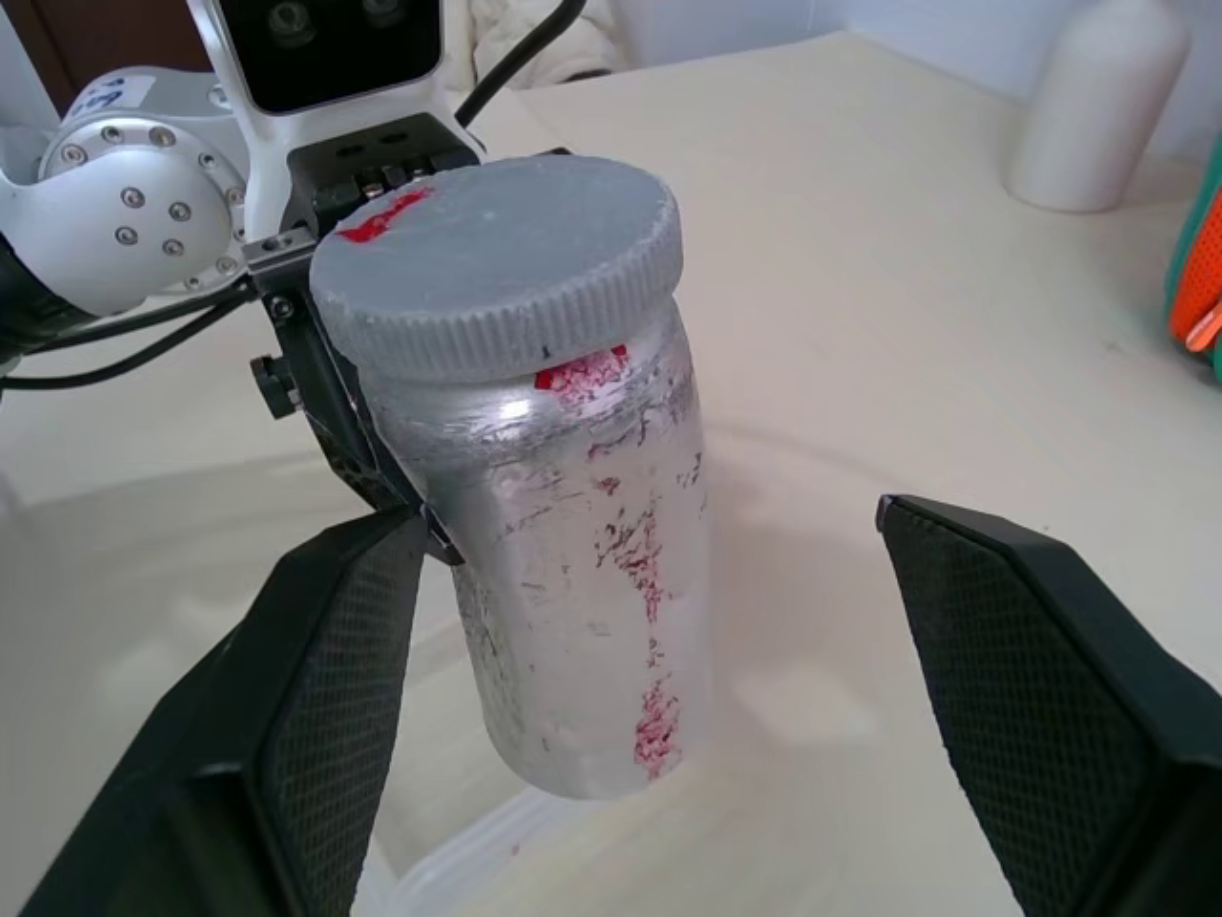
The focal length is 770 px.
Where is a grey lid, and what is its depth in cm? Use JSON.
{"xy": [506, 268], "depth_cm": 9.2}
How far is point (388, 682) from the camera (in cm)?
8.5
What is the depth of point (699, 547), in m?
0.118
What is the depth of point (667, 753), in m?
0.131
